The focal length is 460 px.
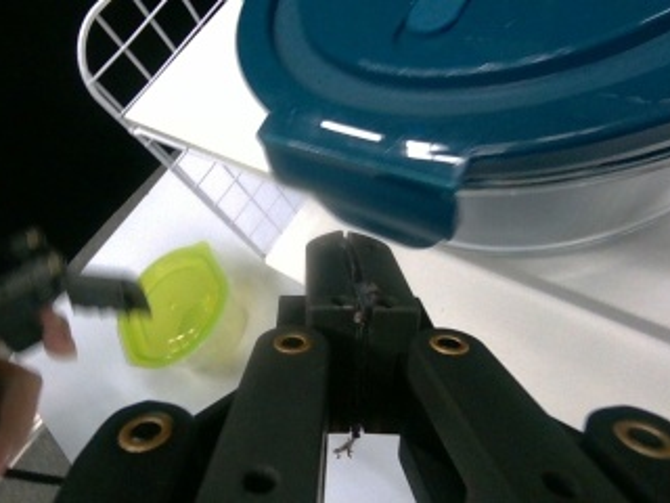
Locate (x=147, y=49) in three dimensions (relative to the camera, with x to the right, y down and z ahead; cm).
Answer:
(-26.7, -28.8, 62.5)

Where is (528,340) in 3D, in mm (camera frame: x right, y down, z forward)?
(125, 58, 307)

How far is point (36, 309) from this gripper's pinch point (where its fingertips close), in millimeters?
163

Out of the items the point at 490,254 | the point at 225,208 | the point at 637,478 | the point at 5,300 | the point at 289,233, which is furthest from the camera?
the point at 225,208

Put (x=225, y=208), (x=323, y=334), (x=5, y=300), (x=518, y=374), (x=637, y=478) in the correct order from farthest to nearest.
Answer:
1. (x=225, y=208)
2. (x=518, y=374)
3. (x=5, y=300)
4. (x=323, y=334)
5. (x=637, y=478)

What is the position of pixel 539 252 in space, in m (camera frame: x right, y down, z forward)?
(0.143, 0.001, 0.332)

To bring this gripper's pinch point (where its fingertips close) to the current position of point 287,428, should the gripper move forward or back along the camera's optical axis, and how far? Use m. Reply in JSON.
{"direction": "back", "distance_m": 0.057}

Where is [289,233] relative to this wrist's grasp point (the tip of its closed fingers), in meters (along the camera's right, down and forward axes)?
(-0.042, -0.023, 0.306)

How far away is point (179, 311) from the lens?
370 millimetres

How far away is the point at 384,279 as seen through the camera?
92mm

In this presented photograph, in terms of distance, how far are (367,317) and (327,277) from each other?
0.047 ft

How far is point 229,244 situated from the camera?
45.9 cm

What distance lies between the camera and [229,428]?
5.5 centimetres

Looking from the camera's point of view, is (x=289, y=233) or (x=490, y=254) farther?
(x=289, y=233)

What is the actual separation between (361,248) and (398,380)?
0.039 metres

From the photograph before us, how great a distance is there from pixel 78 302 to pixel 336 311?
174 mm

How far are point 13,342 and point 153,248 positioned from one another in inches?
12.12

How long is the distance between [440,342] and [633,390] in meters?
0.258

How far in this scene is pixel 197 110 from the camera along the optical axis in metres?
0.241

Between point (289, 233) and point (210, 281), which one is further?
point (289, 233)

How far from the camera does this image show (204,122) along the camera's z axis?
0.233 metres

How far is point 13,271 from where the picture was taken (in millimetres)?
200

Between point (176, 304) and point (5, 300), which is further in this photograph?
point (176, 304)

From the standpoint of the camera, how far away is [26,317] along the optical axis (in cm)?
19.5

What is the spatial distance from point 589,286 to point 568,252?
27 millimetres

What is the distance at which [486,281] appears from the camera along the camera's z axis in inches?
13.18

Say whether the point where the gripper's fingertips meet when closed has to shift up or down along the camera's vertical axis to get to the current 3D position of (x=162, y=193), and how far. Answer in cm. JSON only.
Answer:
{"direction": "up", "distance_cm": 7.6}
